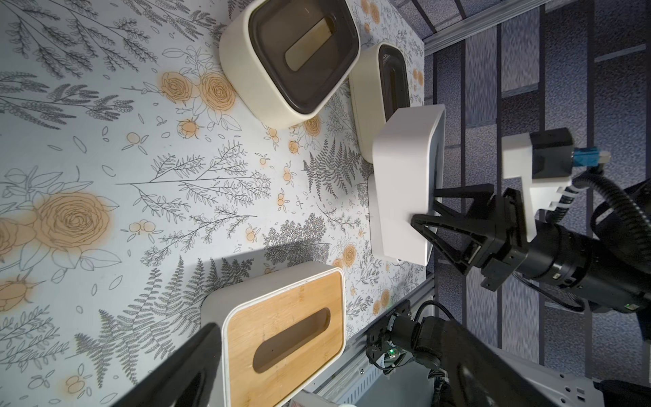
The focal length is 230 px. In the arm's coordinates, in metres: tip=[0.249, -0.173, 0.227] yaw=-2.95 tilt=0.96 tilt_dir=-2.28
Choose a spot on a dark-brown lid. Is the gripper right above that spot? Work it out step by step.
Dark-brown lid: pixel (292, 60)
Spot straight below the gripper: (177, 265)
Offset right in the image ≈ 0.087 m
Offset up in the image ≈ 0.213 m
Image right, in the arm's axes = (cos(yaw), sin(yaw)) = (cos(-2.95), sin(-2.95)) = (-0.982, -0.190)
Image up, in the arm's axes = (-sin(yaw), cos(yaw)) = (0.190, -0.982)
Move = offset right * image right + offset up * image up = 0.087 * (-0.982, -0.190) + 0.213 * (0.190, -0.982) = (-0.045, -0.226) m
New position = tip + move = (0.249, -0.173) + (-0.045, -0.226) = (0.204, -0.399) m
Length of the move = sqrt((-0.045)^2 + (-0.226)^2) = 0.230 m
Lined up (within 0.02 m)? 0.230 >= 0.02, so no
